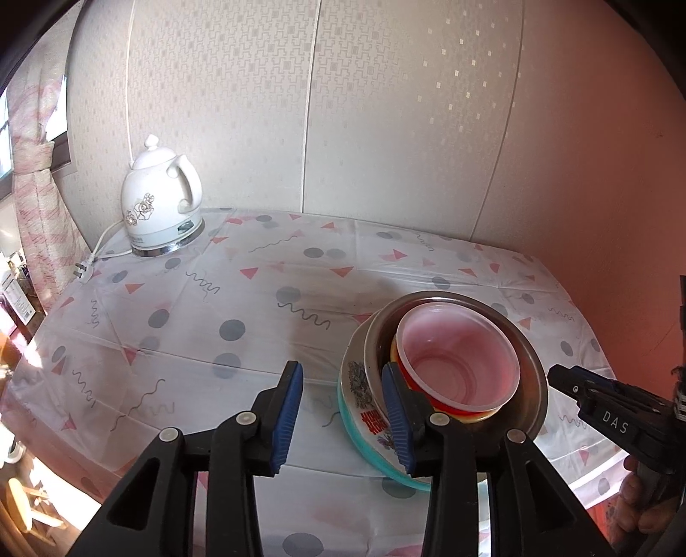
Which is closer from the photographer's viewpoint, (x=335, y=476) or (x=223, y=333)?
(x=335, y=476)

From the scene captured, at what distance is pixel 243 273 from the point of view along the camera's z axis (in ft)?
1.141

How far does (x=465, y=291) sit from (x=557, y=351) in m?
0.185

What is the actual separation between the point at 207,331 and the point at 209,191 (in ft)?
1.133

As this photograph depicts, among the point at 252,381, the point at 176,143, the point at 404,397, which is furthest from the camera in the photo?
the point at 176,143

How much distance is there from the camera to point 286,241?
1.376 ft

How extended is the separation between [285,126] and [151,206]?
10.52 inches

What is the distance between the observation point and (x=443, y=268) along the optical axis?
416 millimetres

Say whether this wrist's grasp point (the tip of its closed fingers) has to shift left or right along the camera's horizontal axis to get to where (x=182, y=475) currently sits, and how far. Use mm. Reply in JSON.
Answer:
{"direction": "left", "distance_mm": 46}

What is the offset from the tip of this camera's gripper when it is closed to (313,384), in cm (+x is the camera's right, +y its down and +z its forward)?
(-2.7, 4.6, 11.0)

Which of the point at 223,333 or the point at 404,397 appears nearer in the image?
the point at 404,397

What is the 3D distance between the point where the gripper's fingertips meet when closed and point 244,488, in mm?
86

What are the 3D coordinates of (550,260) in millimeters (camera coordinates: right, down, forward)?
(624, -116, 599)

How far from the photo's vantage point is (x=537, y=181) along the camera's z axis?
0.445 m

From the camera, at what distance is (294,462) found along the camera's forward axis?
0.181 m

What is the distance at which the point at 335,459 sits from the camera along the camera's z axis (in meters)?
0.187

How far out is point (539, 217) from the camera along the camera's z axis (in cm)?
50.9

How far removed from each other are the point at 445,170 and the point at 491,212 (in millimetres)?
161

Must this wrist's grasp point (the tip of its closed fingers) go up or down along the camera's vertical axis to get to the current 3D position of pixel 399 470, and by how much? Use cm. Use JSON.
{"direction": "down", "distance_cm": 8.5}

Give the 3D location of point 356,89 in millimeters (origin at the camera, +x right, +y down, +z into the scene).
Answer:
(26, -364, 348)

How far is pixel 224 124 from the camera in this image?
37.2cm

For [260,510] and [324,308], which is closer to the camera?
[260,510]

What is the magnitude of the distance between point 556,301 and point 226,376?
0.556 metres

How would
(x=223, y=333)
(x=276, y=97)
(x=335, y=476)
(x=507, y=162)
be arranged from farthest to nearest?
(x=507, y=162)
(x=276, y=97)
(x=223, y=333)
(x=335, y=476)

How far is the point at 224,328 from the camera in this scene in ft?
0.900

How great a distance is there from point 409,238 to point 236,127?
0.390 meters

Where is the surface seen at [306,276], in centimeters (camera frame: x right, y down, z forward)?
(-4.8, -3.2, 35.9)
